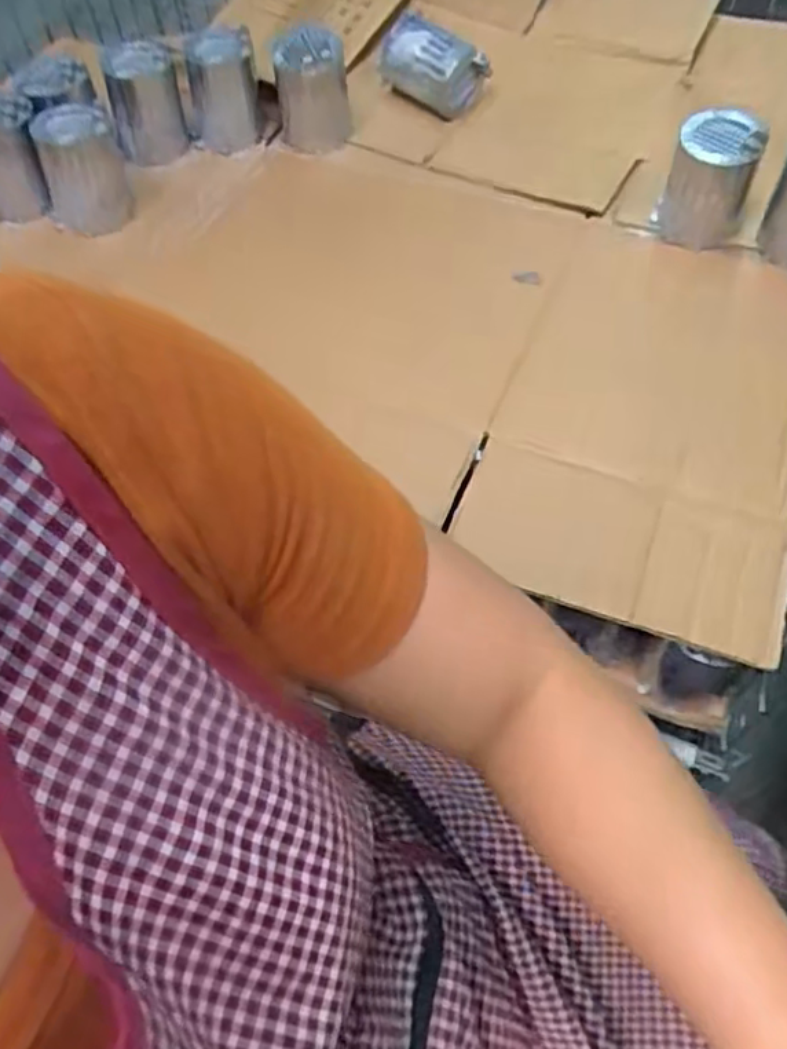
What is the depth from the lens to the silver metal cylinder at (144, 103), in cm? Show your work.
Opposite edges: (131, 41), (160, 165)
Actual size across the line of sight ≈ 16.7 cm
Size in the image = sqrt((160 - 131)^2 + (165 - 41)^2) = 127 px
Focal length ≈ 800 px
Distance = focal length * actual size / size in the image = 800 * 16.7 / 127 = 105.2 cm
